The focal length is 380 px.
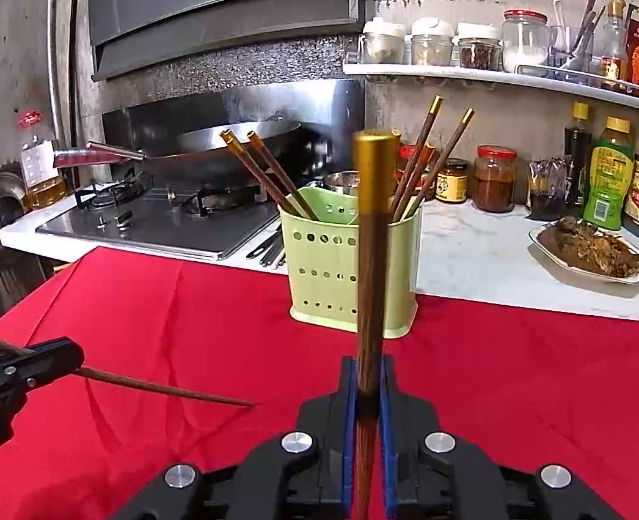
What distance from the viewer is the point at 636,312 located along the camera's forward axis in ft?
1.238

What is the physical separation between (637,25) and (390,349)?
31.02 inches

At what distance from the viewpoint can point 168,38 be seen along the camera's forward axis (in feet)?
2.819

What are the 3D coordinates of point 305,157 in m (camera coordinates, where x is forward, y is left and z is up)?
(0.915, 0.039, 0.254)

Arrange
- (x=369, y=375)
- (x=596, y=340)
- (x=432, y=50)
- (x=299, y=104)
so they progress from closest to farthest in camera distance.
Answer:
1. (x=369, y=375)
2. (x=596, y=340)
3. (x=432, y=50)
4. (x=299, y=104)

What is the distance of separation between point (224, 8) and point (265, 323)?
800 mm

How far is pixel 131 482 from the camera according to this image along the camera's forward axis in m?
0.246

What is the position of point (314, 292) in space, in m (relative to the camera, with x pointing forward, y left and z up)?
(0.411, 0.006, -0.036)

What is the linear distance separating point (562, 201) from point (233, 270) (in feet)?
2.125

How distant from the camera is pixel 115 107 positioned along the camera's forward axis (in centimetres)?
107.3

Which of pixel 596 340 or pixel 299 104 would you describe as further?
pixel 299 104

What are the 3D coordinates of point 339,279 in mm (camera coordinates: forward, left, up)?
(387, -20, -20)

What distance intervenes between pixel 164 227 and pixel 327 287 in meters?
0.460

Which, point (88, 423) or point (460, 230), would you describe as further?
point (460, 230)

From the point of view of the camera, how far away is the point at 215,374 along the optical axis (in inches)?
14.24

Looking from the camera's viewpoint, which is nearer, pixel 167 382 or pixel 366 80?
pixel 167 382

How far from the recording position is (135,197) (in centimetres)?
93.6

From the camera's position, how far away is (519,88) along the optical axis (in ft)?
2.142

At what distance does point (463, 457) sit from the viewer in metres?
0.068

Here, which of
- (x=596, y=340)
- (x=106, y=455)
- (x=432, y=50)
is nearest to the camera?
(x=106, y=455)

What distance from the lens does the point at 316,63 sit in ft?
2.611

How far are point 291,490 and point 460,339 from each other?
35.2 centimetres

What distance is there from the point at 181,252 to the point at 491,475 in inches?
24.32
